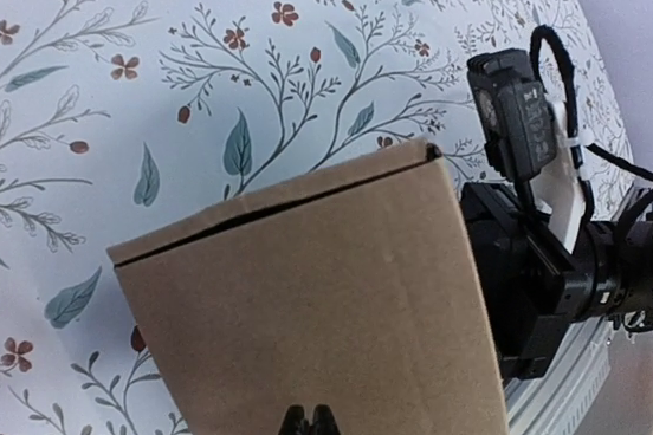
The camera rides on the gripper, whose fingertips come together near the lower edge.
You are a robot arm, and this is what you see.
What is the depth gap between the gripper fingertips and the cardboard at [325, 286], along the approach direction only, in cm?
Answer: I'd say 1.3cm.
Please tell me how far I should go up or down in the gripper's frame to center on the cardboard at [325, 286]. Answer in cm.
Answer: Move 3.5cm up.
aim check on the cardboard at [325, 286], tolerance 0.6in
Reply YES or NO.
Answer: NO
